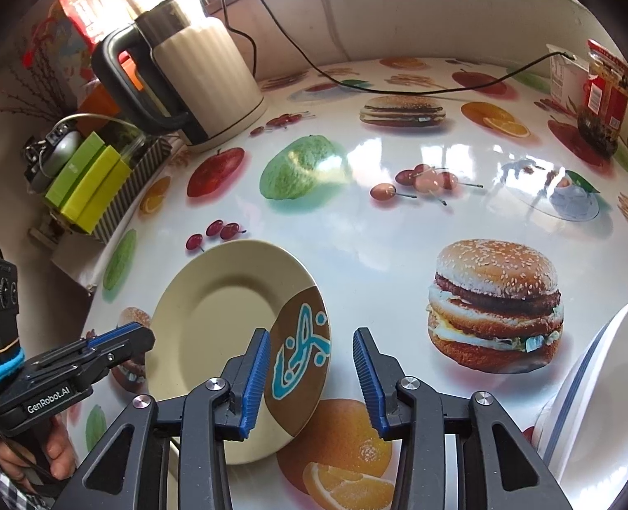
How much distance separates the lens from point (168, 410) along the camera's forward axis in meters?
0.06

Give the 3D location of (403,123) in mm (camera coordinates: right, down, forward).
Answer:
(89, -132, 218)

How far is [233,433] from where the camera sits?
0.06m

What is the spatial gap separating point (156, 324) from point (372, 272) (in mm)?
166

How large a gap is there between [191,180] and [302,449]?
310 mm

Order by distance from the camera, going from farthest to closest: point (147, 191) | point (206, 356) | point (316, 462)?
point (147, 191) → point (206, 356) → point (316, 462)

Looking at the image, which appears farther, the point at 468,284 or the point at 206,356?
the point at 206,356

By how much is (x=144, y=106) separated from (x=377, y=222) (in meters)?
0.28

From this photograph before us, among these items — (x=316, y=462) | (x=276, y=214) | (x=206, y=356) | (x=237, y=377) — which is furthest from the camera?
(x=276, y=214)

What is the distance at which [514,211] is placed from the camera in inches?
5.43

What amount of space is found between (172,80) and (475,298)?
0.37 m

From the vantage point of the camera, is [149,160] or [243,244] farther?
[149,160]

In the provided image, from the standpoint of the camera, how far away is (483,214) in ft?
0.48

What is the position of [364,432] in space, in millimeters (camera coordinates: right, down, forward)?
(27, 92, 107)

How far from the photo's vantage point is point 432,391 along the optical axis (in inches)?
2.69

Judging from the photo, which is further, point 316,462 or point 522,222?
point 522,222

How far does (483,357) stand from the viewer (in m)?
0.10

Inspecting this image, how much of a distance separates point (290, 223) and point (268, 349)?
4.32 inches

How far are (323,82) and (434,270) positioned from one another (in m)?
0.34

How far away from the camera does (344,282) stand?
155mm

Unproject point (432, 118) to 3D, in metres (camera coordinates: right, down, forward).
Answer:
(0.120, -0.140, 0.212)

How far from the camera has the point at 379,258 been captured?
15.6 cm

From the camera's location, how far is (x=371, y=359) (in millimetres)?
91
